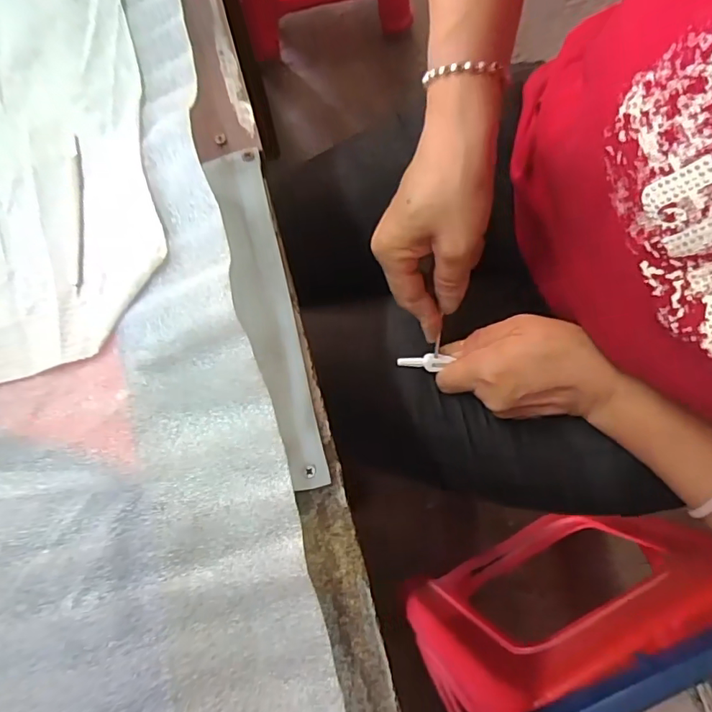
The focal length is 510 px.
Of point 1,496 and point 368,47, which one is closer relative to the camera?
point 1,496

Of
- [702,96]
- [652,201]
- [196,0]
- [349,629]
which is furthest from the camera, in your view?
[196,0]

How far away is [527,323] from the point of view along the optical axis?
0.35 metres

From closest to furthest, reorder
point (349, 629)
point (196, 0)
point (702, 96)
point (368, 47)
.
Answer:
point (702, 96), point (349, 629), point (196, 0), point (368, 47)

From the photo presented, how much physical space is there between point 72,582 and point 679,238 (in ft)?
1.02

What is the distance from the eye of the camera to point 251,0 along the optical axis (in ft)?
3.29

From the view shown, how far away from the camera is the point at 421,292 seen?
1.101 feet

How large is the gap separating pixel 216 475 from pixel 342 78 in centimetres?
113.5

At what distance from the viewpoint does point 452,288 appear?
32.9 cm

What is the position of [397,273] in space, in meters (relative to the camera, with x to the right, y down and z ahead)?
(0.026, -0.052, 0.325)

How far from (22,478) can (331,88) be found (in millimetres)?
1113

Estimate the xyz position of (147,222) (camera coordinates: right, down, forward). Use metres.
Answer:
(-0.117, -0.075, 0.287)

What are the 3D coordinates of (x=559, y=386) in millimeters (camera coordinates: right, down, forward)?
(132, 20, 333)

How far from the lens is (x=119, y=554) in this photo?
0.829ft

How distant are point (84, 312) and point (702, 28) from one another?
0.30m

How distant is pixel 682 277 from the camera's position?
0.699 ft

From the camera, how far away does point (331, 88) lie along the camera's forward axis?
1.15 metres

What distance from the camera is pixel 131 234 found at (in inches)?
11.39

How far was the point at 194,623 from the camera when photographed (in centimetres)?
24.4

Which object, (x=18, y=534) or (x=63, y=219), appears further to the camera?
(x=63, y=219)

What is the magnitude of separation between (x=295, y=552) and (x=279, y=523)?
1.5cm

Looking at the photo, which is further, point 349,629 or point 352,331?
point 352,331

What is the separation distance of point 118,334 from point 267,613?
0.16m
